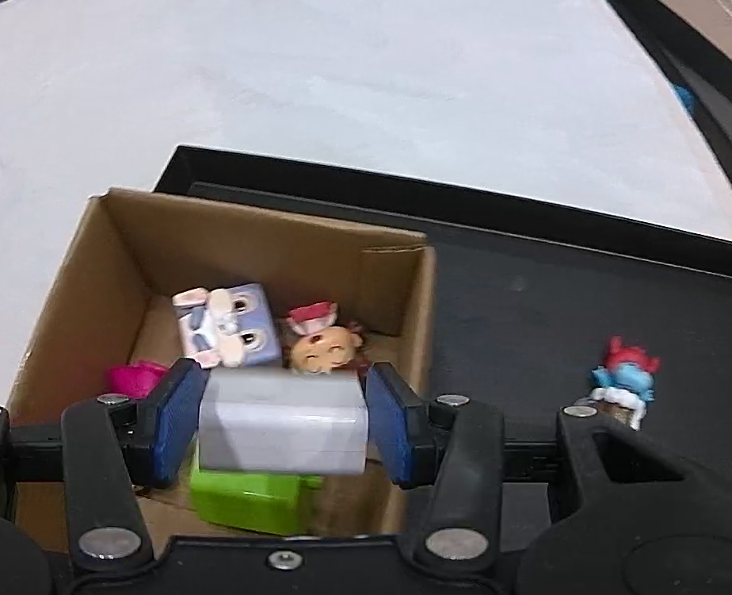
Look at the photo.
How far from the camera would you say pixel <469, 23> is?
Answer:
44.7 cm
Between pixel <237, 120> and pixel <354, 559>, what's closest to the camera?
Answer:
pixel <354, 559>
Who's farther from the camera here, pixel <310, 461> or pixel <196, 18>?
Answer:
pixel <196, 18>
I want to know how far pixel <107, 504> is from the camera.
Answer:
6.5 cm
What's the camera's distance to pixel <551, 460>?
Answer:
9.2 cm
